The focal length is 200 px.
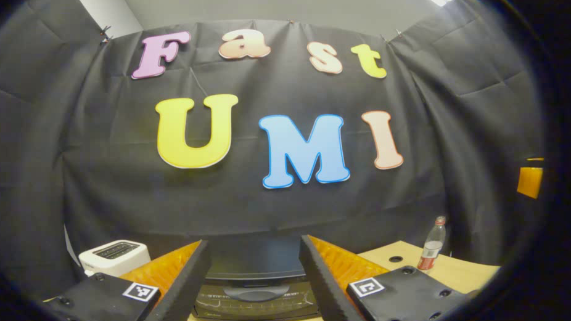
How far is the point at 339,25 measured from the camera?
2.212 meters

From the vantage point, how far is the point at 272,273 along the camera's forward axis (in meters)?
0.335

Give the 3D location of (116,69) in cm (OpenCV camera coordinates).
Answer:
(-92.7, -58.3, 68.6)

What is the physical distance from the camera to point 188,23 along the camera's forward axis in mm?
928

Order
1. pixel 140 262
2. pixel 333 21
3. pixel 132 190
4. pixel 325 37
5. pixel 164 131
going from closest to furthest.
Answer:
pixel 140 262, pixel 132 190, pixel 164 131, pixel 325 37, pixel 333 21

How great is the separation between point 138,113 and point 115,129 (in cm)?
13.9

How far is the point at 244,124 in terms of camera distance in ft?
2.529

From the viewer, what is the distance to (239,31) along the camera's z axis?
94.4 cm

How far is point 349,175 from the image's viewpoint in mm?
803

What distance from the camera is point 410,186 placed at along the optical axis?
83.5cm

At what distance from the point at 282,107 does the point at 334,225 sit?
597mm

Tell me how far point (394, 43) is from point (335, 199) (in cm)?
145.4

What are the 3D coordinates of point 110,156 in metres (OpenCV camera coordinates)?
(-0.721, -0.008, 0.581)

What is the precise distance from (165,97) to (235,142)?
1.371ft

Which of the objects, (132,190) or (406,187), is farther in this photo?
(406,187)

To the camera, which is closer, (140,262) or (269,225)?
(140,262)

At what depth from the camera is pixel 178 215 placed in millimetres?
633

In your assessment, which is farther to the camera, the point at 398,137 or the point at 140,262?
the point at 398,137

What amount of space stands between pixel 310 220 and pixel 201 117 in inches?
25.26

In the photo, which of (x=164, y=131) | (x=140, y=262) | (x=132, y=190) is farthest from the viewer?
(x=164, y=131)

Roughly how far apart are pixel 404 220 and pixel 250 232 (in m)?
0.706

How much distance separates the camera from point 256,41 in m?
0.928

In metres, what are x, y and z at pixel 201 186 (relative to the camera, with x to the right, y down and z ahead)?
(-0.307, 0.116, 0.676)
